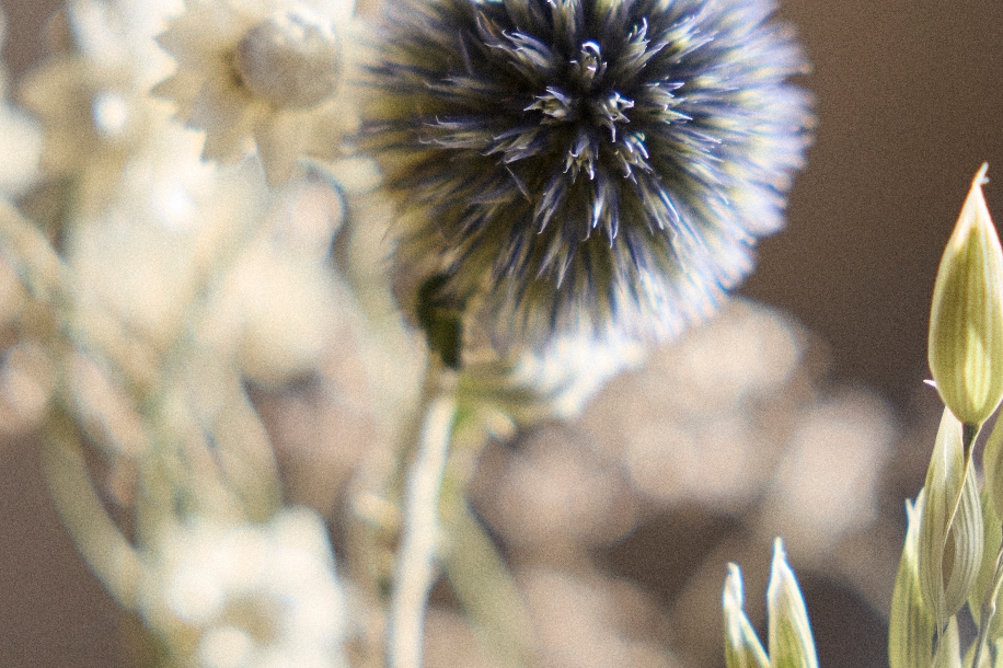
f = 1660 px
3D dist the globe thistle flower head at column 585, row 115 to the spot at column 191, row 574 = 7.2cm
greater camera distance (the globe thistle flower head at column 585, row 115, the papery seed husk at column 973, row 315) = The globe thistle flower head
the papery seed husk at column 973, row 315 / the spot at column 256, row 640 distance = 9.4cm
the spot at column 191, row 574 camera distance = 17.7cm
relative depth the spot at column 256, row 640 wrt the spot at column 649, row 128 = 3.7cm
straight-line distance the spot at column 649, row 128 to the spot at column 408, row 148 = 2.0cm
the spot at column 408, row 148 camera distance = 14.0cm
